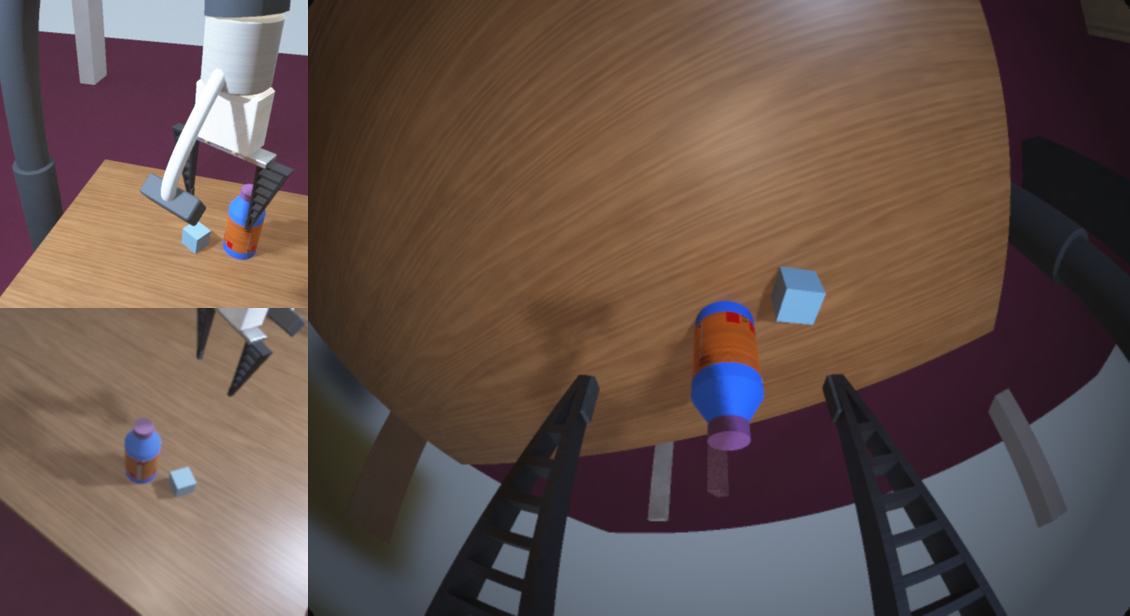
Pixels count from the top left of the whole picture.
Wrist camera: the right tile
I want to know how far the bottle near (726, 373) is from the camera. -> 0.220 m
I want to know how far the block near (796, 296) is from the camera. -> 0.242 m
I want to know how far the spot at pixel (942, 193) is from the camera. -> 0.215 m
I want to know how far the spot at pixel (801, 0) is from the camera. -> 0.132 m
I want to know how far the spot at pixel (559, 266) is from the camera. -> 0.259 m
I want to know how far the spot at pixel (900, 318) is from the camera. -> 0.304 m
